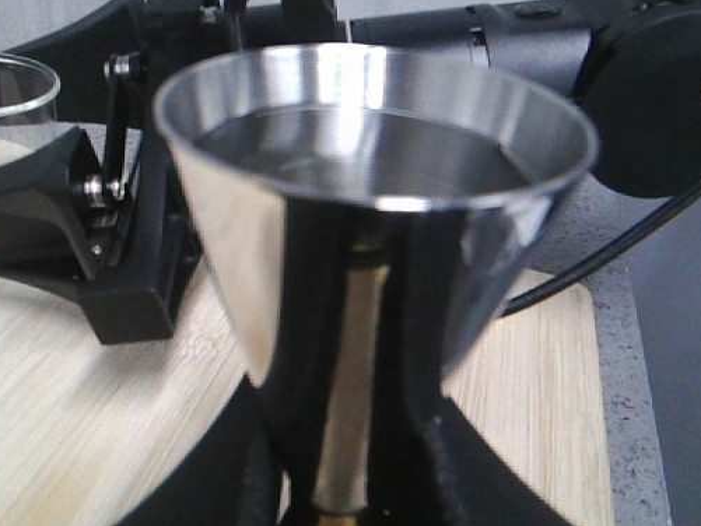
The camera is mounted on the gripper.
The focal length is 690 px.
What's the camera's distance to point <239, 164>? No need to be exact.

around 9 cm

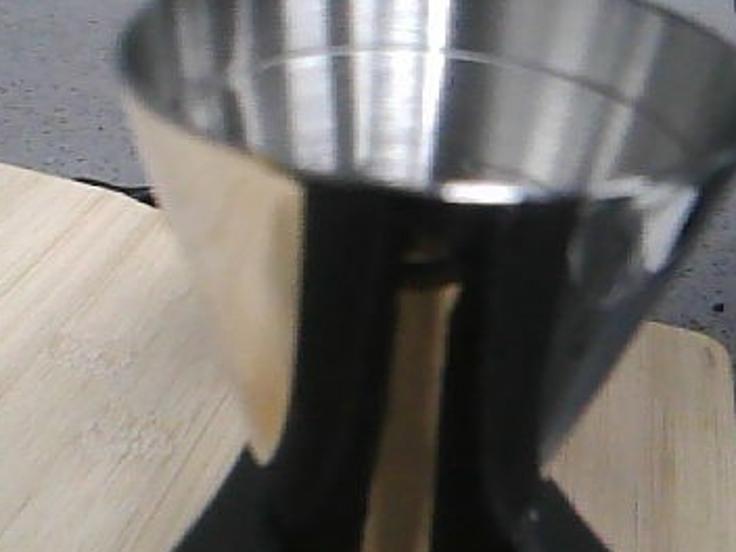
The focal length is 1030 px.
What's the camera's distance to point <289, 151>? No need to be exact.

around 11 cm

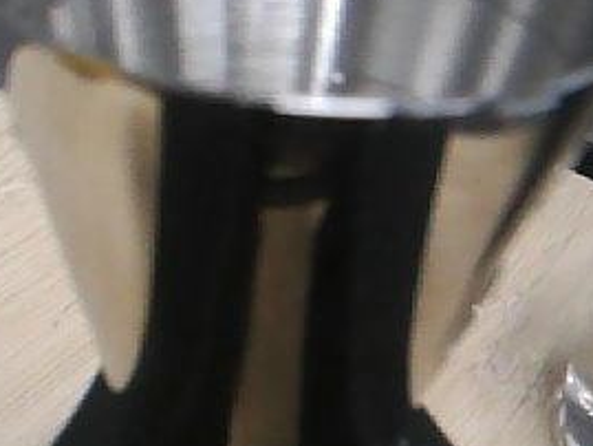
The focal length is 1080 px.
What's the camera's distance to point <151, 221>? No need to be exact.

around 7 cm

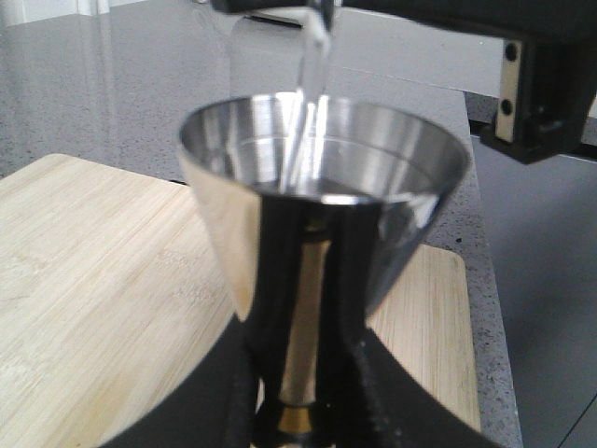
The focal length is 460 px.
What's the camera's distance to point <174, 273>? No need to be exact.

around 23 cm

